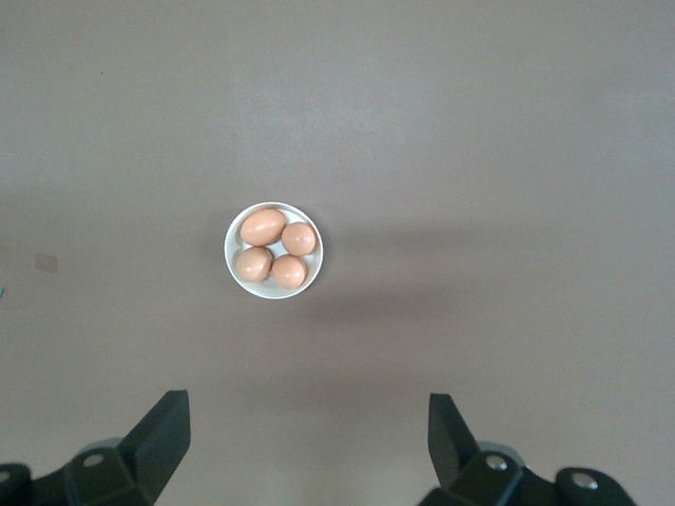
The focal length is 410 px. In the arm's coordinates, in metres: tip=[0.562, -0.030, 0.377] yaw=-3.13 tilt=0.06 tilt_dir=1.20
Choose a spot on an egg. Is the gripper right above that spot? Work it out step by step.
Egg: pixel (261, 229)
Where the gripper would land: (335, 249)
Offset right in the image: about -0.089 m
Offset up in the image: about 0.032 m
Image right, in the arm's axes = (cos(yaw), sin(yaw)) = (cos(-3.13), sin(-3.13)) = (-1.000, -0.012)
Image up, in the arm's axes = (-sin(yaw), cos(yaw)) = (0.012, -1.000)
Move = offset right * image right + offset up * image up = -0.089 * (-1.000, -0.012) + 0.032 * (0.012, -1.000) = (0.089, -0.031) m
New position = tip + move = (0.562, -0.030) + (0.089, -0.031) = (0.651, -0.061) m
Length of the move = sqrt(0.089^2 + (-0.031)^2) = 0.094 m
Lined up (within 0.02 m)? 0.094 >= 0.02, so no
